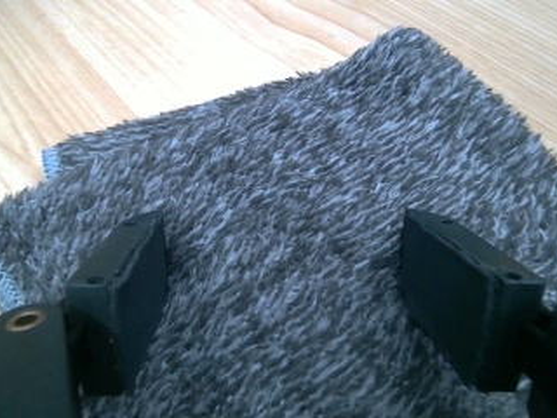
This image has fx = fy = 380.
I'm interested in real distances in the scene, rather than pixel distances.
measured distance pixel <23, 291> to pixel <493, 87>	16.8 centimetres
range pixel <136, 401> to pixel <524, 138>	12.9 centimetres
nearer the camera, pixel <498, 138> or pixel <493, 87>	pixel <498, 138>
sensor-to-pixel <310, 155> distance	11.2 centimetres
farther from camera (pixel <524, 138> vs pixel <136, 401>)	pixel <524, 138>
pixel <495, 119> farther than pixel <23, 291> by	3.6 centimetres
